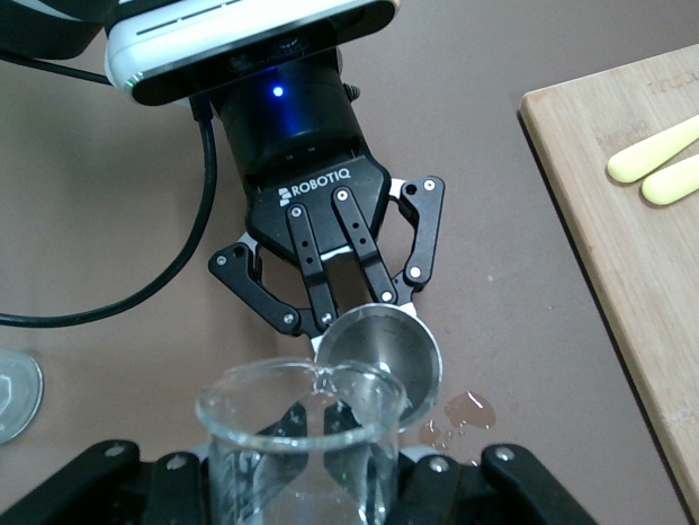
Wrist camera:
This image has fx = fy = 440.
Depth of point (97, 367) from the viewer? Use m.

0.329 metres

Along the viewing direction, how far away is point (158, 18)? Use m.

0.158 metres

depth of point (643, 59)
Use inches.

13.3 inches

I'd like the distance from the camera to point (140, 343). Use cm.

33.0 centimetres

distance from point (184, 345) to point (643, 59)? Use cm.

41.6 centimetres

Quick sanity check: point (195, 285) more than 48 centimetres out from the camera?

nope

